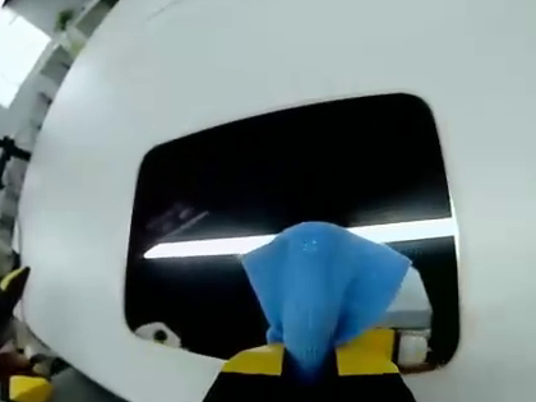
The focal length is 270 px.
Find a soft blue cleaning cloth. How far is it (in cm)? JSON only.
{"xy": [324, 282], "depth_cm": 10.1}
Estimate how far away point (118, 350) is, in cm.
18.0
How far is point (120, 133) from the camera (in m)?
0.245
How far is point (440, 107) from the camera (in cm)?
13.6
